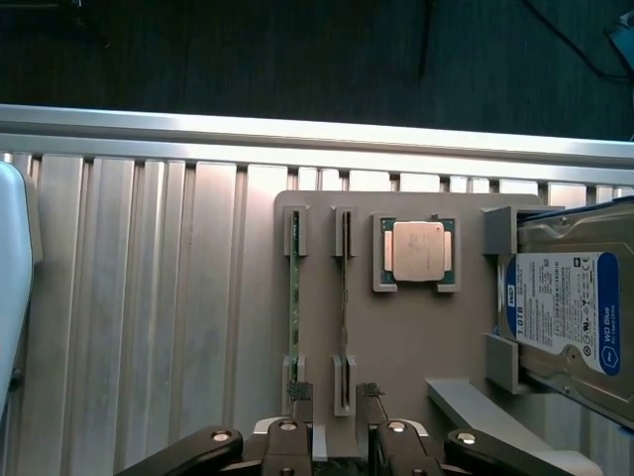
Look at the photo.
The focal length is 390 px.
proximity winner the spot at (249, 218) vs the blue-labelled hard drive at pixel (560, 312): The blue-labelled hard drive at pixel (560, 312).
the grey holder plate at pixel (417, 347) distance from viewpoint: 293 mm.
the slatted metal table at pixel (149, 297) camera range: 296 mm.
foreground pick, the spot at (334, 375) vs the spot at (228, 30): The spot at (334, 375).
the CPU chip at pixel (417, 252) observed depth: 282 mm.
the spot at (484, 95) distance to camera: 1195 mm.
